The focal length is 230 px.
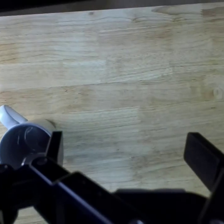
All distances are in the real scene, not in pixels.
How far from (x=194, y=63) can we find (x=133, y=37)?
0.440 ft

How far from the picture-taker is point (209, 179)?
139 mm

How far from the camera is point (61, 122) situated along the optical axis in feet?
1.456

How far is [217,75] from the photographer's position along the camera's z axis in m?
0.493

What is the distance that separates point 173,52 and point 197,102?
0.373 ft

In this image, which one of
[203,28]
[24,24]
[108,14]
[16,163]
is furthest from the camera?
[203,28]

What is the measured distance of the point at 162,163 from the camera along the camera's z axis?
0.490m

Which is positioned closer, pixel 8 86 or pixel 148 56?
pixel 8 86

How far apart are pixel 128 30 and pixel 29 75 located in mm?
212

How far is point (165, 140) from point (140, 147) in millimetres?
54

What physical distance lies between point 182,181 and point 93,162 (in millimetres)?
194

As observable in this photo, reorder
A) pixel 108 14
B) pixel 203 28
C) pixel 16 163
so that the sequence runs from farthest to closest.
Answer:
pixel 203 28 > pixel 108 14 > pixel 16 163

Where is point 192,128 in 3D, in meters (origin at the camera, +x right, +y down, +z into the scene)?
(0.162, 0.034, 0.494)

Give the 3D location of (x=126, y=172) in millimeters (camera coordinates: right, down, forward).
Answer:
(29, 126, 478)

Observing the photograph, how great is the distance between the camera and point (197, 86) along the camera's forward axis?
0.487 metres

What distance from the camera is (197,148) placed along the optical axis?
150mm

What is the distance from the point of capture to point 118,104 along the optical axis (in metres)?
0.461

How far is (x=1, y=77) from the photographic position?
415 millimetres

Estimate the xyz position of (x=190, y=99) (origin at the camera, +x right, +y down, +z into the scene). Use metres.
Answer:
(0.157, -0.025, 0.488)

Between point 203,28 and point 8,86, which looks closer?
point 8,86

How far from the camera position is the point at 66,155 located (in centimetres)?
45.2

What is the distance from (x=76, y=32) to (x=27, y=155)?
0.250m

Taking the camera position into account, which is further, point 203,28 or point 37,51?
point 203,28
